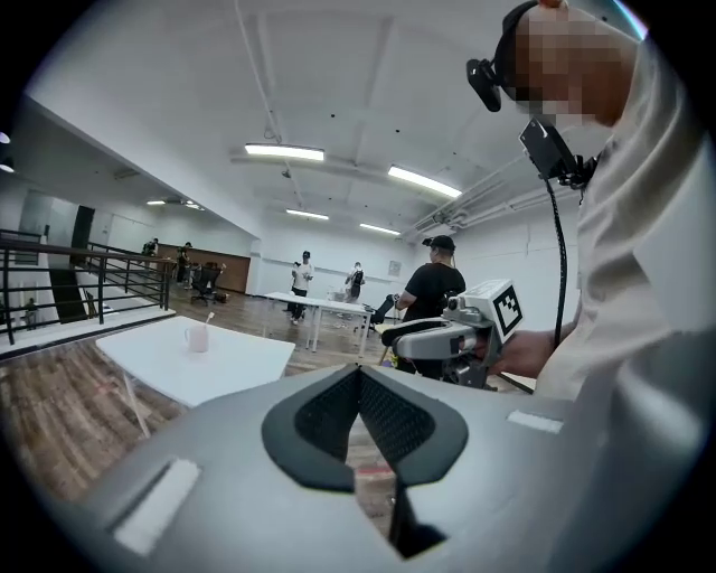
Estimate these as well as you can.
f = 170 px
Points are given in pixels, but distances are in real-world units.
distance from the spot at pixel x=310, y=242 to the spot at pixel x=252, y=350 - 5.1 meters
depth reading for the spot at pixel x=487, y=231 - 3.0 meters
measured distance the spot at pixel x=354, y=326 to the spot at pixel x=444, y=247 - 3.3 meters
